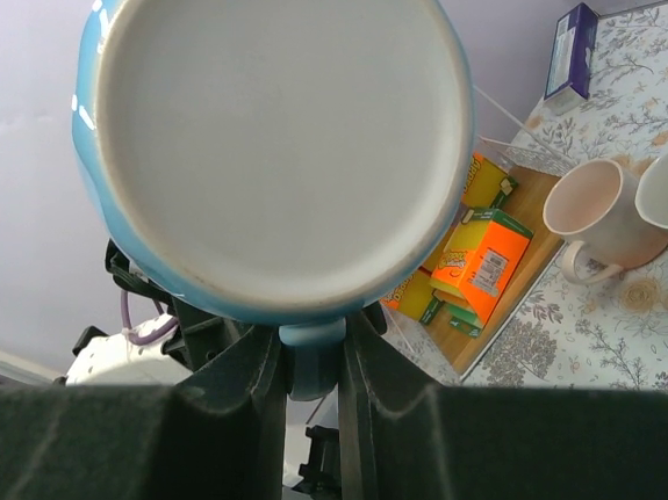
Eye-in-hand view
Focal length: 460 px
- distance from the spot at pixel [651, 399] to the spot at pixel [431, 182] (centimeters): 6
- the spot at pixel [292, 125] depth (centimeters): 9
- real distance the spot at pixel [292, 125] to the spot at pixel [164, 193] (centimeters): 3
- direct distance the spot at pixel [654, 222]–the spot at pixel [580, 72] (centimeters): 42
- camera depth of the spot at pixel [654, 222] (centimeters): 36
- the spot at pixel [651, 399] camera distance (centimeters): 3
- the spot at pixel [431, 182] z distance from camera (centimeters): 9
